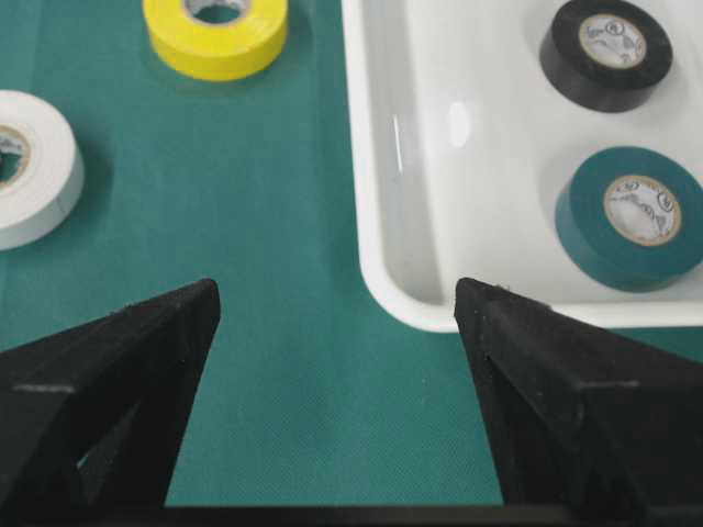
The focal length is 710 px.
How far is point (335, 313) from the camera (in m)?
0.316
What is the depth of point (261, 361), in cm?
30.3
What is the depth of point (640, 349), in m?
0.103
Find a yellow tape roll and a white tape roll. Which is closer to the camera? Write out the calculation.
Yellow tape roll: pixel (233, 49), depth: about 35.5 cm
White tape roll: pixel (40, 161), depth: about 31.6 cm
Compare the depths: 31.6 < 35.5
Answer: white tape roll
